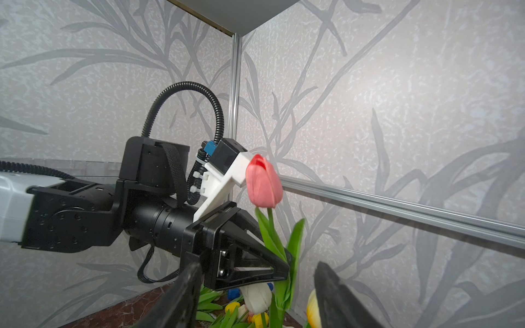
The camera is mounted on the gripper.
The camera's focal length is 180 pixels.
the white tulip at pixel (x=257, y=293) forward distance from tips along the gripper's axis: 66 millimetres.
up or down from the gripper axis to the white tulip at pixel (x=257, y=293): Down.
